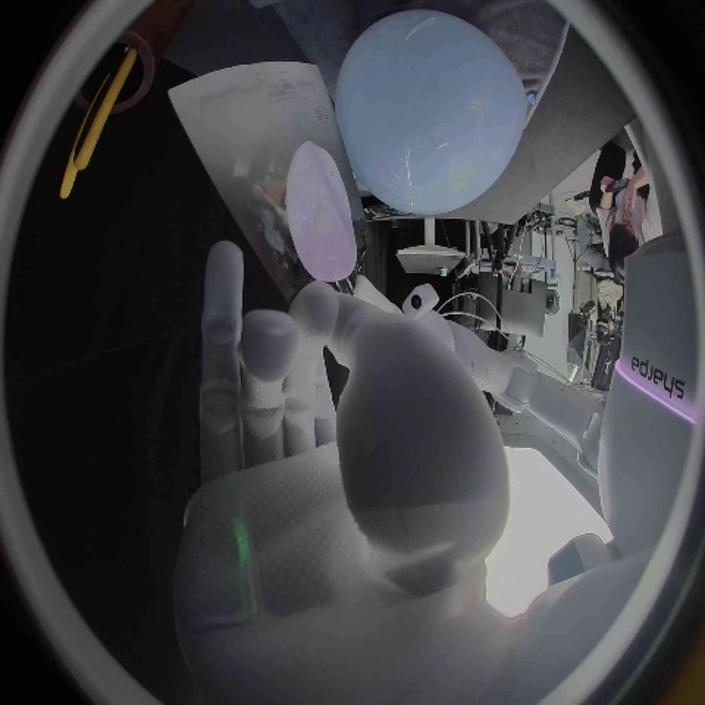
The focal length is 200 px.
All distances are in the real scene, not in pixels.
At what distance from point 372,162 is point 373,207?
0.485 metres

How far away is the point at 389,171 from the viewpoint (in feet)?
0.463

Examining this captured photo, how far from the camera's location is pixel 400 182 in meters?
0.147

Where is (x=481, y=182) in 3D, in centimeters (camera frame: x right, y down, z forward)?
(11.8, -11.9, 12.5)

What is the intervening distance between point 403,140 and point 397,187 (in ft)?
0.132

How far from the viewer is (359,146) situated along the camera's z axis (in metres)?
0.139

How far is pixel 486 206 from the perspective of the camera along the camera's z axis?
17.57 inches

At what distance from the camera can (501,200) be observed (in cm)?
39.1

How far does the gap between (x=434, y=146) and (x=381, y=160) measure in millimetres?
47

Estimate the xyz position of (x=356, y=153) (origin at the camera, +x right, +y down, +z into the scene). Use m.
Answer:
(0.008, -0.148, 0.148)

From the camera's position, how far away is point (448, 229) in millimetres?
2115

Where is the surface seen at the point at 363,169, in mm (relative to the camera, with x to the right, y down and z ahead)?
(16, -139, 158)

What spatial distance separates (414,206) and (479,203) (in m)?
0.487

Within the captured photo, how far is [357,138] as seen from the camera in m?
0.134

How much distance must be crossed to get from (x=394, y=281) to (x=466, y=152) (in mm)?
2661

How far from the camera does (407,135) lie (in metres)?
0.110

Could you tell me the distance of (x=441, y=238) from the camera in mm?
2188
